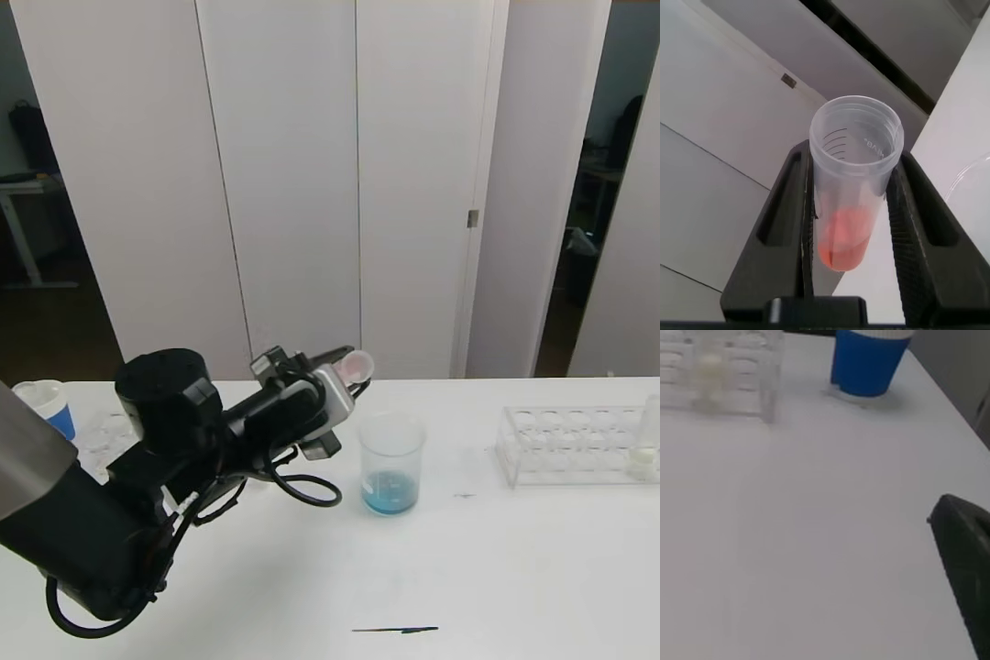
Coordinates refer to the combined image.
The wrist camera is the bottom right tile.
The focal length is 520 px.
<question>How far is the point at 686,427 to the point at 789,403? In mm, please.</question>
<answer>117 mm or so.</answer>
<question>Work out how far the point at 711,346 is from the camera's viewpoint. In mm, please.</question>
<answer>Roughly 447 mm.</answer>
<question>Is the point at 686,427 in front of the point at 887,391, as seen from the camera? Answer yes or no.</question>
<answer>Yes</answer>
<question>Between the point at 864,629 and the point at 789,403, what's closest to the camera?</question>
<answer>The point at 864,629 is in front.</answer>
